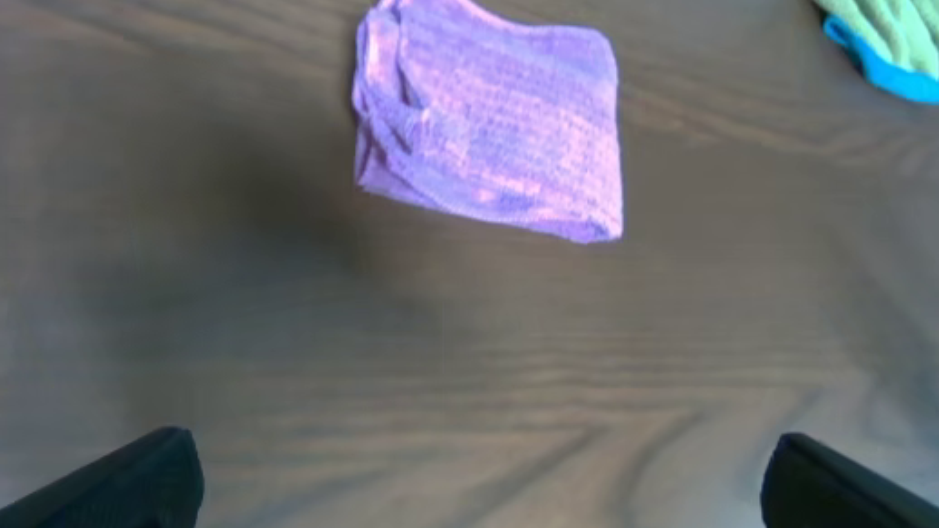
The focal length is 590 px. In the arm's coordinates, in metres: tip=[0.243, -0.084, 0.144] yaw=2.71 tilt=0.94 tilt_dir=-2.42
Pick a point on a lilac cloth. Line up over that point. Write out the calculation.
Lilac cloth: pixel (484, 93)
Where the gripper would land: (272, 472)
Gap right in the image: about 0.066 m
Gap up in the image: about 0.167 m
Image right, in the arm's axes = (cos(yaw), sin(yaw)) = (cos(2.71), sin(2.71)) = (-0.908, 0.418)
Image up, in the arm's axes = (-sin(yaw), cos(yaw)) = (-0.418, -0.908)
Move = gap right * image right + gap up * image up = 0.066 * (-0.908, 0.418) + 0.167 * (-0.418, -0.908) = (-0.130, -0.124) m
New position = tip + move = (0.243, -0.084) + (-0.130, -0.124) = (0.113, -0.208) m
Length of the move = sqrt((-0.130)^2 + (-0.124)^2) = 0.180 m
Lined up before moving (within 0.02 m)? 0.180 >= 0.02, so no
